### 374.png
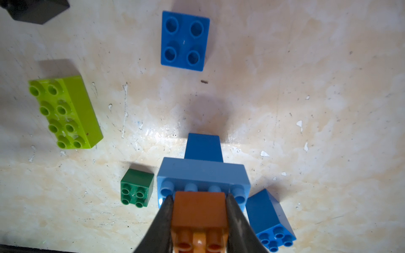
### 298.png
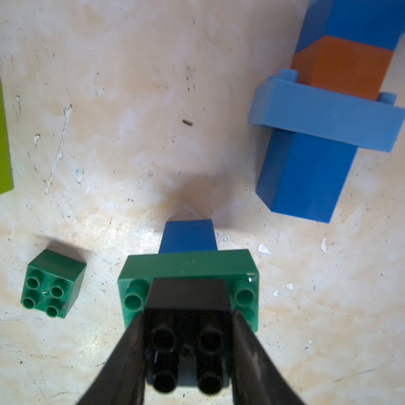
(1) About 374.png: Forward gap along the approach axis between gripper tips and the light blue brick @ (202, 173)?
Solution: 1.3 centimetres
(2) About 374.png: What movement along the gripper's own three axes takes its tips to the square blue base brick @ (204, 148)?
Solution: 0.4 centimetres right, 0.9 centimetres up and 4.4 centimetres forward
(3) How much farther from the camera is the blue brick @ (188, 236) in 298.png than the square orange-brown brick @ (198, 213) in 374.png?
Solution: 6.0 centimetres
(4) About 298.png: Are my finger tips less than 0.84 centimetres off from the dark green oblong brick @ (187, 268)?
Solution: No
